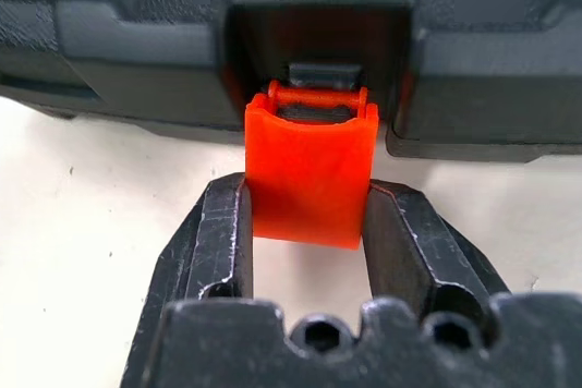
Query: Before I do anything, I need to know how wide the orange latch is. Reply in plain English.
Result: For the orange latch, the width is 0.026 m.
